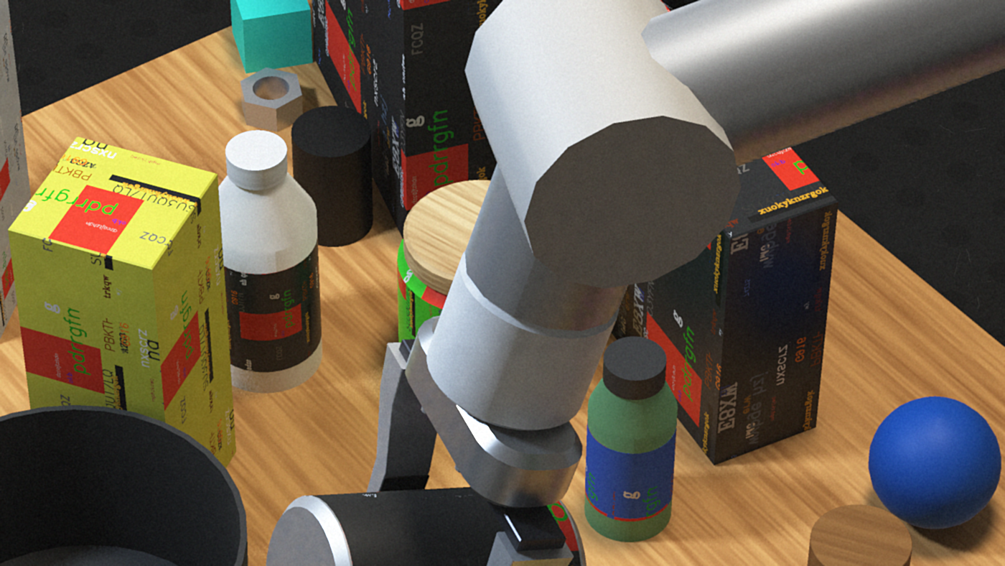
1. I'd like the distance from the camera to the ball @ (935, 462).
A) 280 cm B) 162 cm
B
2. is the nut @ (271, 99) nearer to camera compared to the bottle @ (631, 443)
A) Yes B) No
B
3. Which is farther from the spot the photo was taken from, the surface at (496, 72) or the block @ (272, 33)?
A) the block @ (272, 33) B) the surface at (496, 72)
A
4. i need the depth for the surface at (426, 65)
A) 173 cm B) 312 cm C) 1022 cm D) 565 cm
A
5. Looking at this photo, would you say the surface at (641, 189) is nearer to the camera than the surface at (200, 110)?
A) No B) Yes
B
6. How far is the block @ (272, 33) to the ball @ (935, 462)?
A) 12 cm B) 50 cm C) 25 cm D) 100 cm
B
7. Tell me how far into the scene the surface at (365, 559) sits, measured from the camera.
A) 236 cm B) 128 cm C) 70 cm D) 434 cm
B
8. Find the depth of the surface at (873, 464).
A) 329 cm B) 164 cm
B
